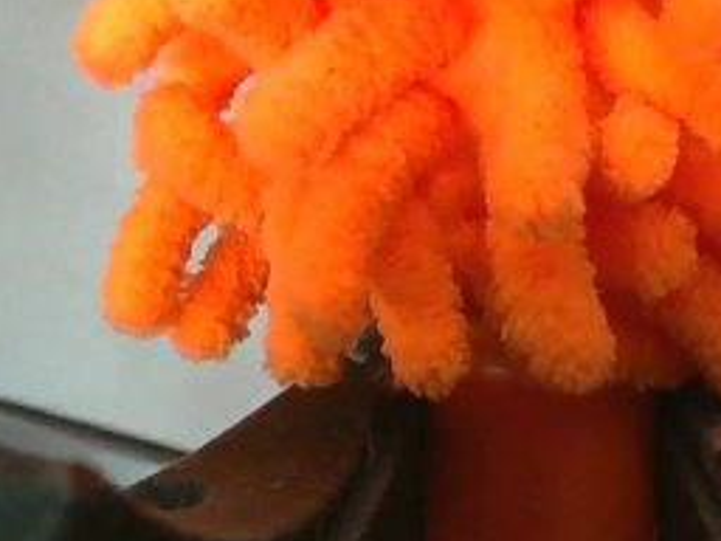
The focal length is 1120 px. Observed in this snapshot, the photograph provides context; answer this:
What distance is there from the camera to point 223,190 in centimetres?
10.2

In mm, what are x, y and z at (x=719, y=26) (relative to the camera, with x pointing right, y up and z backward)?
(29, 19, -85)

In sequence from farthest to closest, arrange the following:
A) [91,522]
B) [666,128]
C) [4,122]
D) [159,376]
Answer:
[4,122] → [159,376] → [666,128] → [91,522]

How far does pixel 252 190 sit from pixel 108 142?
0.827ft

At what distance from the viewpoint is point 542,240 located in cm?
8.9

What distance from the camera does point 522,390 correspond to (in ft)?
0.33

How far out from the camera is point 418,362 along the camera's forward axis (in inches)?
3.80

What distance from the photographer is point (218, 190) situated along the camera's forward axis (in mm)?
102

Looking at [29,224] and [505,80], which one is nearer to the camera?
[505,80]

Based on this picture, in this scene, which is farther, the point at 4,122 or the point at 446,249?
the point at 4,122

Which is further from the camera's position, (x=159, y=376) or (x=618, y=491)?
(x=159, y=376)

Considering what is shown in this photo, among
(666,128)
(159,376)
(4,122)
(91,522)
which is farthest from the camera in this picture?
(4,122)

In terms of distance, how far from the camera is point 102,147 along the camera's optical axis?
0.34 meters

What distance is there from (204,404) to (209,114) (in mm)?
225

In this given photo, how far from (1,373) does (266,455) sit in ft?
0.89

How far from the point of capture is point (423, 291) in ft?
0.32

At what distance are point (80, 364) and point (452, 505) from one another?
0.24 metres

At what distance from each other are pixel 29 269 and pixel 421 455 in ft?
0.87

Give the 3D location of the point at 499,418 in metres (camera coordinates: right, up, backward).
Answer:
(0.013, -0.013, -0.102)

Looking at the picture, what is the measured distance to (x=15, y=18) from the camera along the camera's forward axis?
1.184 ft

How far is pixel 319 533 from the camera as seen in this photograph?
6.9 centimetres

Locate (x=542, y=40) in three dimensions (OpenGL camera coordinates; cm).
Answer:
(1.5, 1.9, -8.9)
